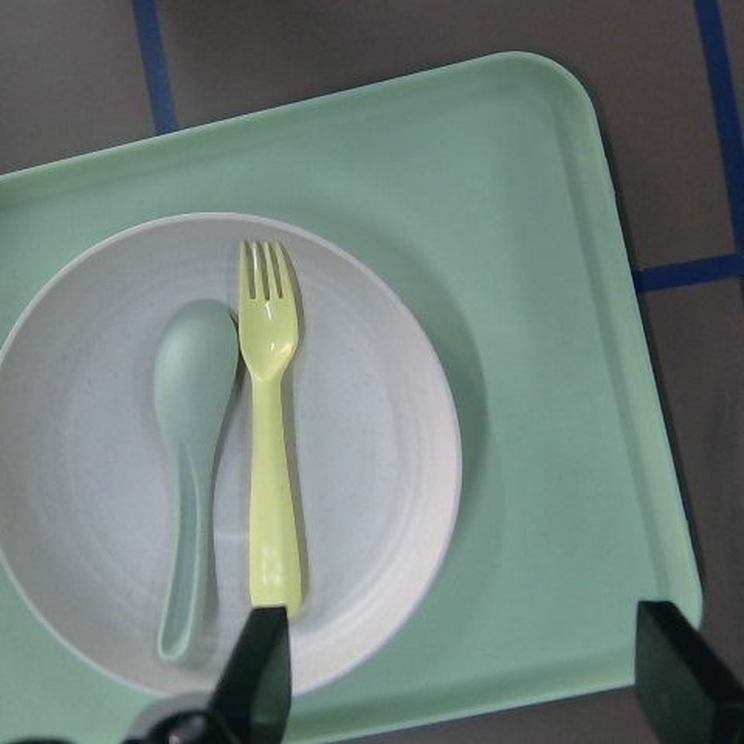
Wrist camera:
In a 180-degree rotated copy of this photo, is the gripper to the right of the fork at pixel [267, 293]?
no
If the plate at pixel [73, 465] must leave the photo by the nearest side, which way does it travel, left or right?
left
